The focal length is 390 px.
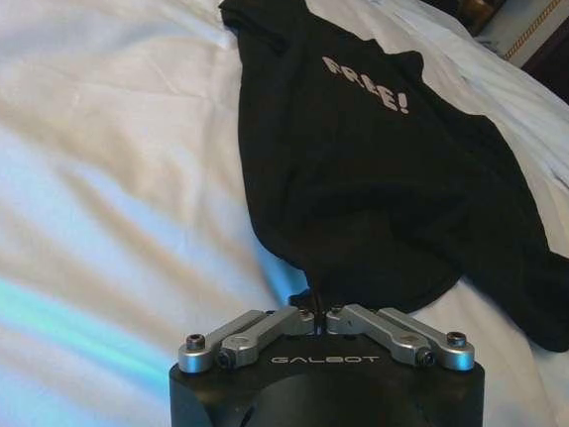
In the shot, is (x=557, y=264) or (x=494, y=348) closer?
(x=494, y=348)

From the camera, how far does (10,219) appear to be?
0.635 ft

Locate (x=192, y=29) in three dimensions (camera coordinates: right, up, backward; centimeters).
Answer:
(-9.4, 18.9, -40.0)

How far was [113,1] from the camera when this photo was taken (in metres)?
0.369

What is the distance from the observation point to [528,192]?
52.9 cm

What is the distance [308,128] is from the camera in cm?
35.1

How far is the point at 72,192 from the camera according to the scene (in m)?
0.217

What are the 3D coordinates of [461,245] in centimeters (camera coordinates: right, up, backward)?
(15.5, -2.8, -33.9)

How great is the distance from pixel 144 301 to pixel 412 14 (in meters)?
1.569

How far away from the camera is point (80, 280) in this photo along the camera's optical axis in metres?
0.191

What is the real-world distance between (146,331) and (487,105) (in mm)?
1098

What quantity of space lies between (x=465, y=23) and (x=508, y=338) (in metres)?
2.651

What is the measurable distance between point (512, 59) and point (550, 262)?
2.369 m

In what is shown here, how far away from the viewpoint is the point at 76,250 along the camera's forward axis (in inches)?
7.83

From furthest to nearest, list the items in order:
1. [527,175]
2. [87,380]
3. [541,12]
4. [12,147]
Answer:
1. [541,12]
2. [527,175]
3. [12,147]
4. [87,380]

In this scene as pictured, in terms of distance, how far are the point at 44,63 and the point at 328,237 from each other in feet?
0.777

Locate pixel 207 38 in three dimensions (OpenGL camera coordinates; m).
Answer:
(-0.079, 0.180, -0.400)

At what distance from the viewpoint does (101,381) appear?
0.569 feet

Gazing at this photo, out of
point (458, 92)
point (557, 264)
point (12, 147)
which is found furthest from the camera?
point (458, 92)

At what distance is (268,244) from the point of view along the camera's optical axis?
0.248m

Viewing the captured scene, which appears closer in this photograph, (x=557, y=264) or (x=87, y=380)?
(x=87, y=380)

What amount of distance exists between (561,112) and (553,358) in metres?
0.941

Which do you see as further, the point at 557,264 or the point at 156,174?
the point at 557,264
